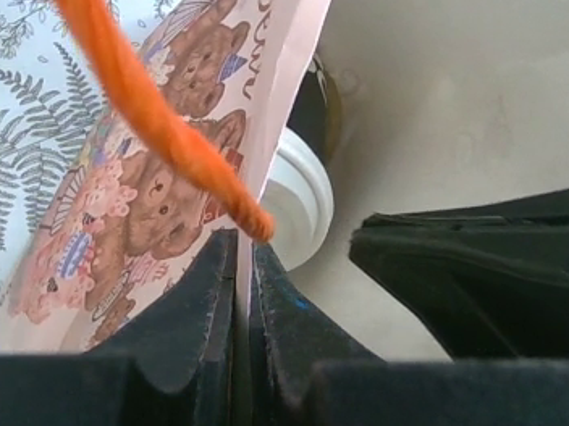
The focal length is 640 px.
Which is the far one, the spot at (12,191) or the spot at (131,328)? Return JSON.
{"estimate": "spot at (12,191)"}
i need the depth for the spot at (238,283)
I need it in centimetres. Return JSON.
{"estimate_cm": 12.1}
How far off is the spot at (506,279) from whoever took this picture, in centimetres? Return JSON.
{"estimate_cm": 15.2}
